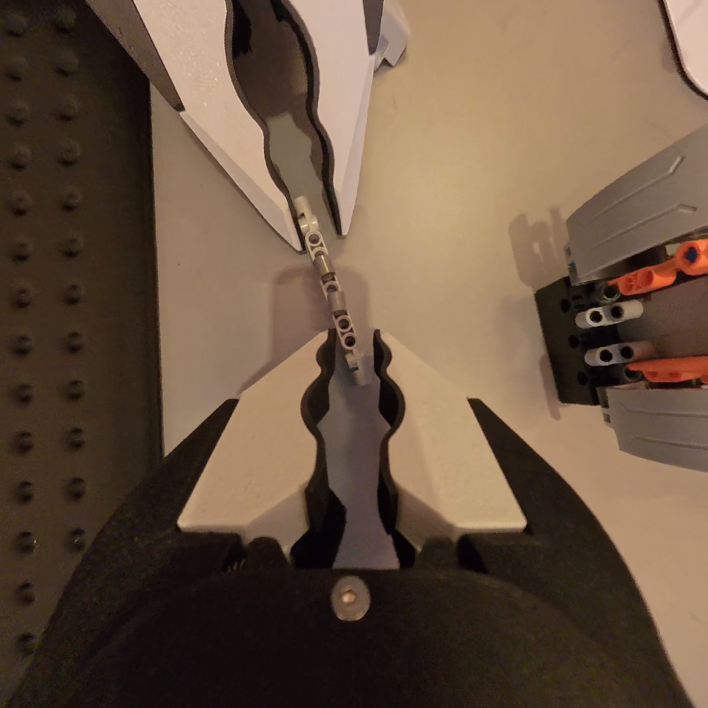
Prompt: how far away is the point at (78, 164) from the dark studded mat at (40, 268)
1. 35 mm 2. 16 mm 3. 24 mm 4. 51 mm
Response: 4

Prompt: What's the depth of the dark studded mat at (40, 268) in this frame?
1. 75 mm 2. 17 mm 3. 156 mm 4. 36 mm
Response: 3

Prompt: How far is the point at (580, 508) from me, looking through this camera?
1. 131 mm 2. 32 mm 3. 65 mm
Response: 3

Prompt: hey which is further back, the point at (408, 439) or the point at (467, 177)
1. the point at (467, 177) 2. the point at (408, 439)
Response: 1

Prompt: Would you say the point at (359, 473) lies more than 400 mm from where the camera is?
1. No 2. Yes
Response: 1

